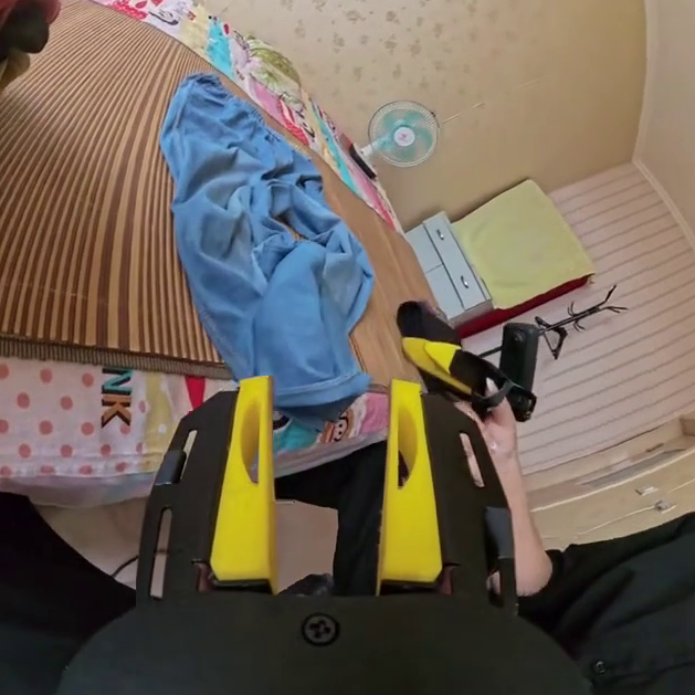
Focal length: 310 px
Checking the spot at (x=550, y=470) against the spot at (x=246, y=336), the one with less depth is the spot at (x=246, y=336).
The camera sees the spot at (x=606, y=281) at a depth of 2.136 m.
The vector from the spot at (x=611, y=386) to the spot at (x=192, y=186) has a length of 2.945 m.
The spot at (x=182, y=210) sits 0.310 m from the camera.
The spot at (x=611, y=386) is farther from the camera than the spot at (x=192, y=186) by 1.680 m.
